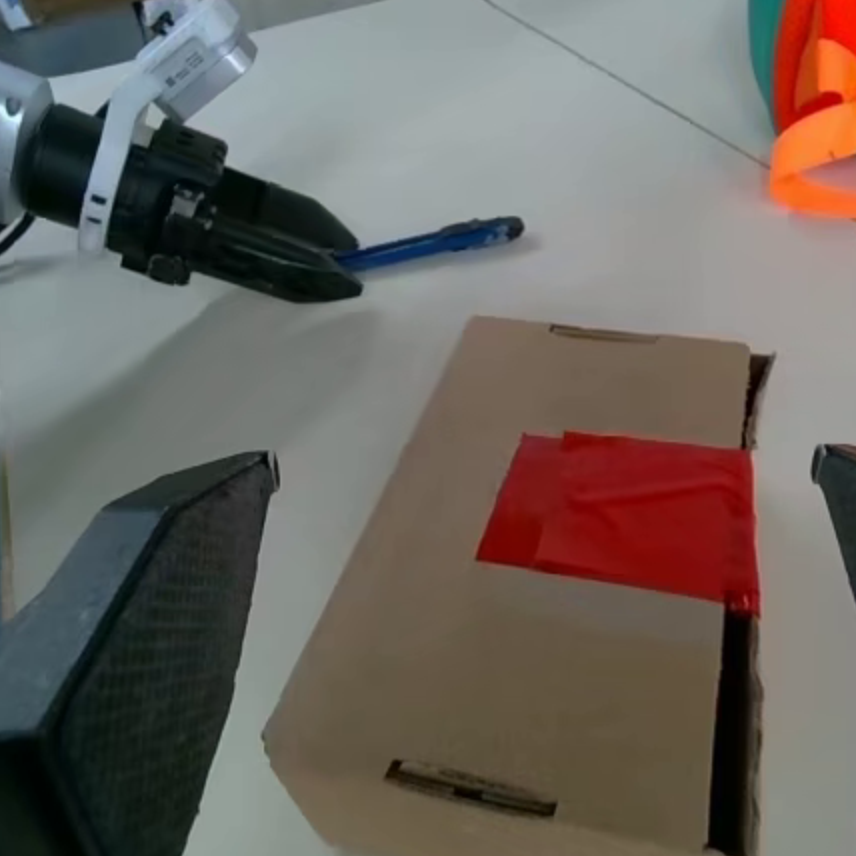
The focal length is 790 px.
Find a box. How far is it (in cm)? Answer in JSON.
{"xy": [489, 725], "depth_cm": 15.2}
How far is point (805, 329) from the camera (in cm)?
32.1
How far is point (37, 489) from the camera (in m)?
0.288
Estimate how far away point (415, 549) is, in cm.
18.8
